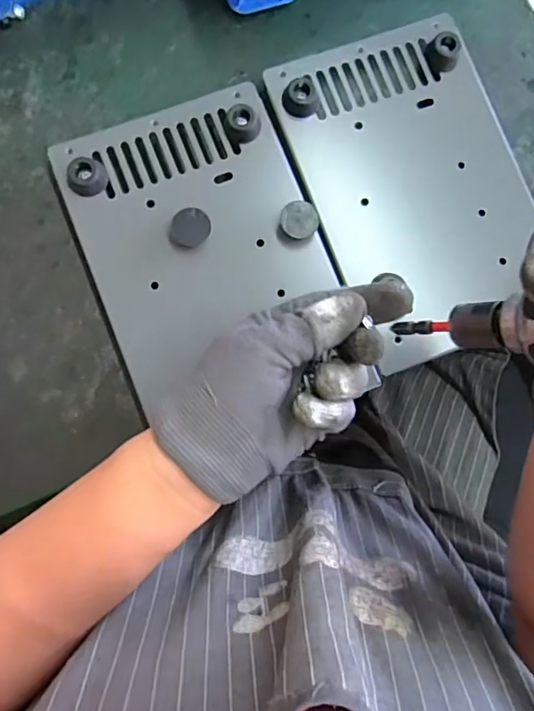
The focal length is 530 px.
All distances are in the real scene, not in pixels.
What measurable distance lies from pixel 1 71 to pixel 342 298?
306mm

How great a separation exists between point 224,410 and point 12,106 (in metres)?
0.285

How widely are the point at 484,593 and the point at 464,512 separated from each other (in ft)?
0.217

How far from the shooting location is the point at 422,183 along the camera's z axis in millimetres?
358

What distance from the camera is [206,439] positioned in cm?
24.8

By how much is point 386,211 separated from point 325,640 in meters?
0.263

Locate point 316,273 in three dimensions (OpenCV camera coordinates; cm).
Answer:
(3.3, -5.5, 34.9)

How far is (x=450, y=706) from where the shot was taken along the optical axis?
23.9 cm

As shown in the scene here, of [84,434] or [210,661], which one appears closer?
[210,661]

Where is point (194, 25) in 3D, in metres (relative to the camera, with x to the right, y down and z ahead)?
(-0.053, -0.241, 0.377)

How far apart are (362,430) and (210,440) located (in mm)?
312

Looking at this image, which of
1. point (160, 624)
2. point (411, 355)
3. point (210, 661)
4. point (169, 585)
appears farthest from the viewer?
point (411, 355)

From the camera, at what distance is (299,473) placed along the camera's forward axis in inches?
17.65

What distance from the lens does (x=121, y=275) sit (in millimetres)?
347

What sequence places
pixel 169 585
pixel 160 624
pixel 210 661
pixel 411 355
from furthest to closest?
pixel 411 355, pixel 169 585, pixel 160 624, pixel 210 661

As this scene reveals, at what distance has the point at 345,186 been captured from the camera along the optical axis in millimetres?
359

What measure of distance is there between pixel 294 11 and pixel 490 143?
174 millimetres

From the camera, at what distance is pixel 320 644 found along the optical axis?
0.211 metres

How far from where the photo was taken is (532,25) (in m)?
0.387

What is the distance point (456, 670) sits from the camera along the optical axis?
26.1 cm

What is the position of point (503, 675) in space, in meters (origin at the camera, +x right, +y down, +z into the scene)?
(0.117, 0.158, 0.260)

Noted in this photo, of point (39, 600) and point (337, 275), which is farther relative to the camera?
point (337, 275)
